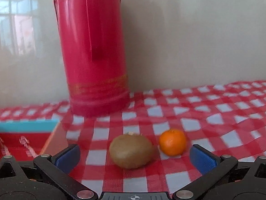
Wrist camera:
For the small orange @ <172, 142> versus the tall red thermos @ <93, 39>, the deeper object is the tall red thermos.
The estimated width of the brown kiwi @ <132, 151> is 6.1 cm.
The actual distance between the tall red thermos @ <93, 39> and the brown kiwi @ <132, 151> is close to 19.6 cm.
